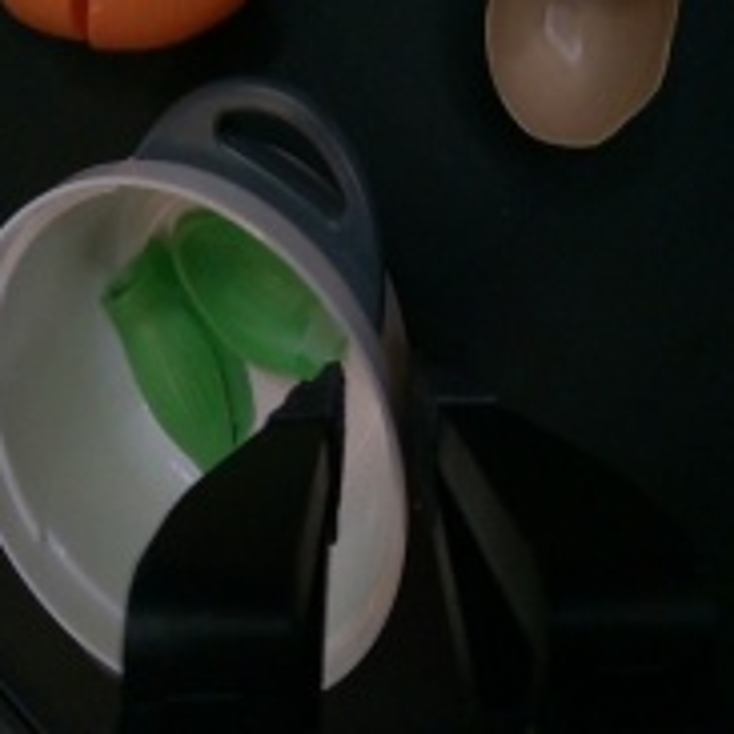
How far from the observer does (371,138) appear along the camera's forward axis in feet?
0.617

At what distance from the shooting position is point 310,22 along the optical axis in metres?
0.183

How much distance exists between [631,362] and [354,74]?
0.105m

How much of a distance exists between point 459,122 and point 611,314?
6.2 centimetres

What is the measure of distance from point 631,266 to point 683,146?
0.092 feet

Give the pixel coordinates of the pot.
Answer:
(126, 346)

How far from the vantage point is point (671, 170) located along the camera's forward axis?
0.175 m

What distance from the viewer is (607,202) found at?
18.0cm

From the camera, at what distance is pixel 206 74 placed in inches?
7.58

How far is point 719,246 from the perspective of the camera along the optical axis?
0.585 feet

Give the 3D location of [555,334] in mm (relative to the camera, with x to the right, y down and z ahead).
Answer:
(57, -7, 193)

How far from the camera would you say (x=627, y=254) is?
0.601ft

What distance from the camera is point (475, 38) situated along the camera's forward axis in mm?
176

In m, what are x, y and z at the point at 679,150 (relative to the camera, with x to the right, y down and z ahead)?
(0.086, -0.045, 0.174)

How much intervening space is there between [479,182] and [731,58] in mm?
70

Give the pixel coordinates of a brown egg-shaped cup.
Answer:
[579,14]
